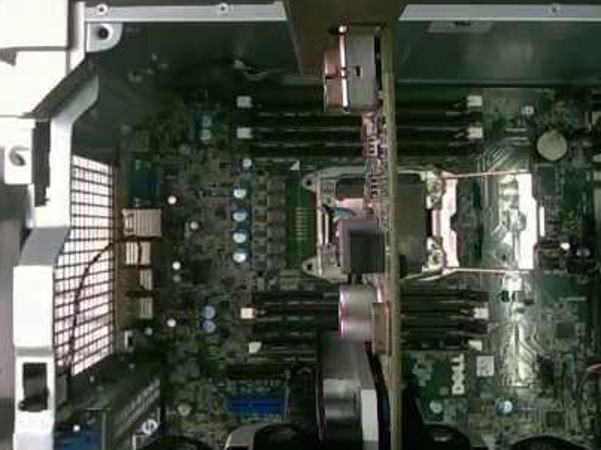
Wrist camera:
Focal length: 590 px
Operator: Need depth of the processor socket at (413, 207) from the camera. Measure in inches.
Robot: 15.1 in
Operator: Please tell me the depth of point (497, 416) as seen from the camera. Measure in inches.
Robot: 15.0 in
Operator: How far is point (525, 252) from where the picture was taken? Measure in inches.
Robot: 13.2 in
